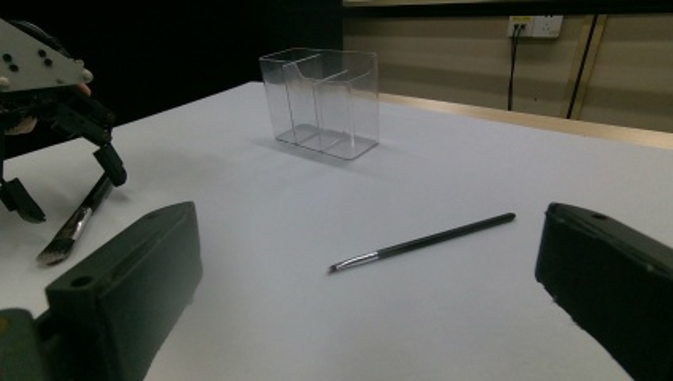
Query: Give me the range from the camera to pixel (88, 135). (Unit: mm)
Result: About 321 mm
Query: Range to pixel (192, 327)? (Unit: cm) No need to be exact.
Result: About 21 cm
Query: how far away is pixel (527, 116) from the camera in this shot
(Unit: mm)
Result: About 487 mm
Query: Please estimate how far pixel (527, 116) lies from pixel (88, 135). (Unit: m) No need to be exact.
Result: About 0.53 m
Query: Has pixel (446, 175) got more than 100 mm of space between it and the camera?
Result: Yep
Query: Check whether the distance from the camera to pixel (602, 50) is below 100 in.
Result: Yep
